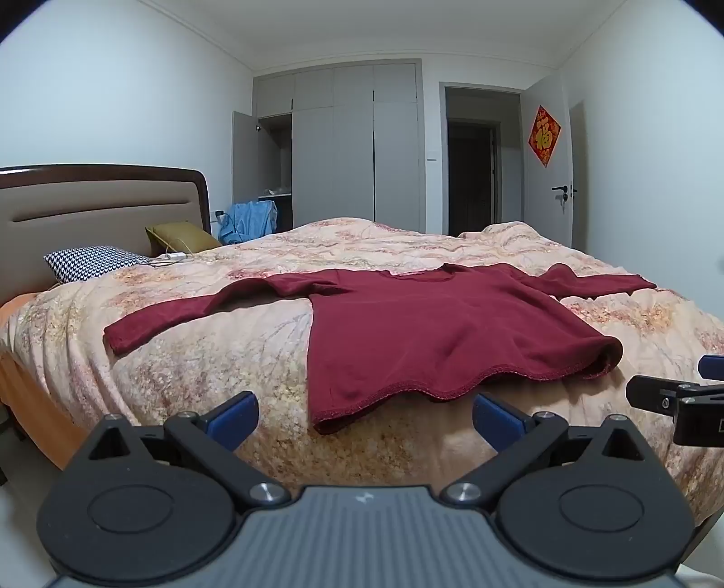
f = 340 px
By my estimate, the point at column 418, row 162 is 2.9 meters from the camera.
From where the picture was taken, the point at column 160, row 363 is about 0.4 meters away.
The point at column 518, row 46 lies at roughly 2.2 meters from the camera.
The point at column 121, row 331 appears at a camera distance of 0.4 meters.
By my estimate, the point at column 250, row 107 is 2.9 meters from the camera.
From the point at column 418, row 162 to the point at column 296, row 201 it is 1.3 meters.
Measured from the camera, the point at column 296, row 201 is 3.2 meters away.
